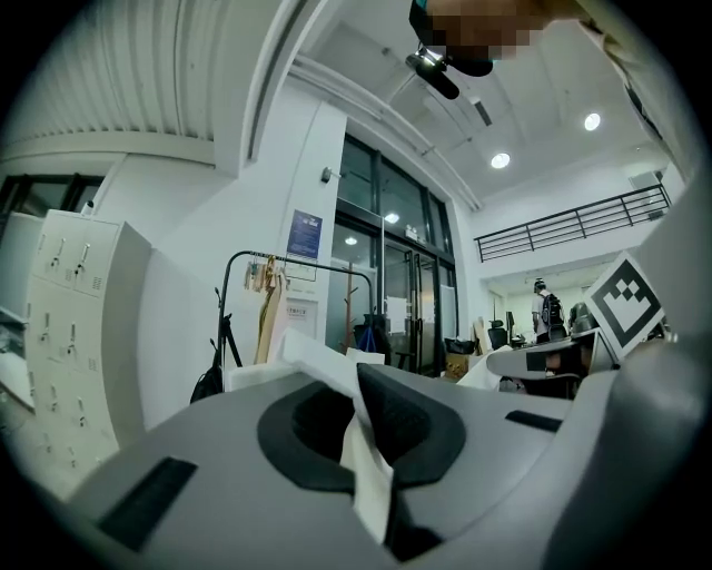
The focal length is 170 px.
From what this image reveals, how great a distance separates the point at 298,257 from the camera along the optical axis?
1.491m

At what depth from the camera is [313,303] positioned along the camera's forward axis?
153.5 centimetres

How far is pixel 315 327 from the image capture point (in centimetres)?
151.2

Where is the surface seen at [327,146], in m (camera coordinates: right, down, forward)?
(-0.362, -1.843, 1.901)

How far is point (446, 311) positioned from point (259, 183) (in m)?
4.097

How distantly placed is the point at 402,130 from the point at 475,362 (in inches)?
191.16

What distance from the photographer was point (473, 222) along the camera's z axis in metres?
4.918

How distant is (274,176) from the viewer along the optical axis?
1.458 meters

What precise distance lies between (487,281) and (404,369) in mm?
4257

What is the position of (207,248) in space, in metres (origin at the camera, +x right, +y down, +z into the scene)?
(-1.163, -0.267, 1.072)

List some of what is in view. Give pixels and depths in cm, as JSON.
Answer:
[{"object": "black clothes rack", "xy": [308, 264], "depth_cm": 114.6}]

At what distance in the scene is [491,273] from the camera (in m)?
4.292

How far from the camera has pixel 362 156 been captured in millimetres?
2955

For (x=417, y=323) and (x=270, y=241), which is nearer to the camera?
(x=270, y=241)

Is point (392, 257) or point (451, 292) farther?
point (451, 292)

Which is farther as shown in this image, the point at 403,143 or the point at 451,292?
the point at 451,292

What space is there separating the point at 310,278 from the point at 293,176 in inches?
44.68

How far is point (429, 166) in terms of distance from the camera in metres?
3.557
